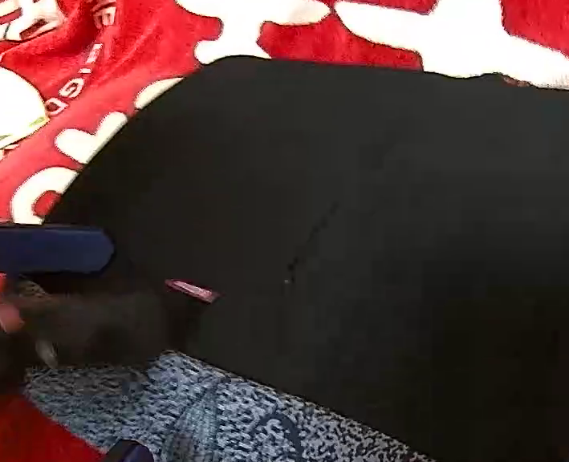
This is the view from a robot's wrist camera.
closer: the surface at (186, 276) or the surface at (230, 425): surface at (230, 425)
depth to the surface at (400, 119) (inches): 7
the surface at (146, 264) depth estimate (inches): 7
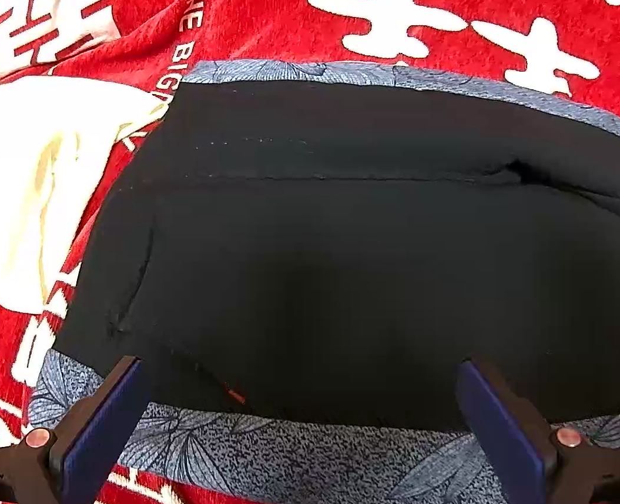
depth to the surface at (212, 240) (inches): 7
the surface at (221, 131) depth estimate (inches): 10
